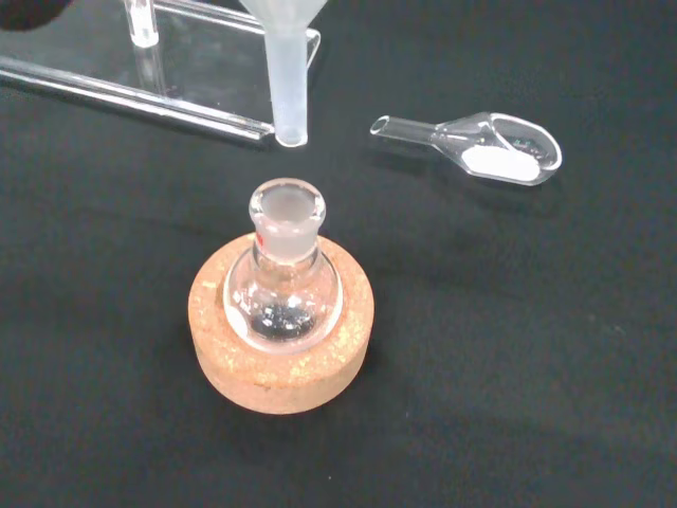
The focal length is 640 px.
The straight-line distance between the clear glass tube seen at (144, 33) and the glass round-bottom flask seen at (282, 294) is 223 millimeters.
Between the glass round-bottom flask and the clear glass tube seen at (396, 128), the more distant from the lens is the clear glass tube.
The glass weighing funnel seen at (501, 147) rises 24 millimeters from the tabletop.
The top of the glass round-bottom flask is 87 millimeters above the tabletop.
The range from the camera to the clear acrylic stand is 393 millimeters.
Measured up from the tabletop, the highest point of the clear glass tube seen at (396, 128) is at 15 millimeters.
